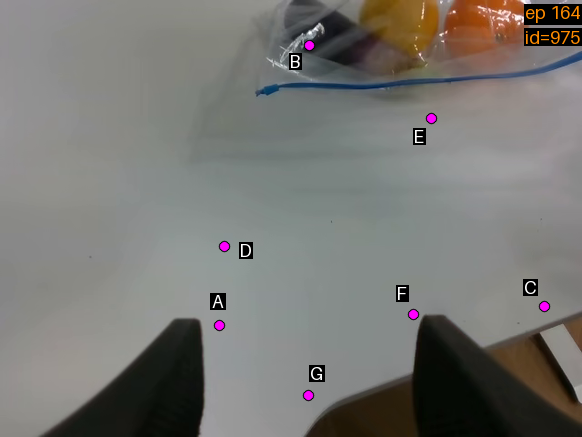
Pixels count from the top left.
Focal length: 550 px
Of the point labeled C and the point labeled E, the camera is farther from the point labeled E.
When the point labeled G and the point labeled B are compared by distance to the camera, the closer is the point labeled G.
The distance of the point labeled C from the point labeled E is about 202mm.
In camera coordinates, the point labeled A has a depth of 395mm.
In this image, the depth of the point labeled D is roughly 432mm.
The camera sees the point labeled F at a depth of 409mm.
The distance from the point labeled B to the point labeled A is 297mm.
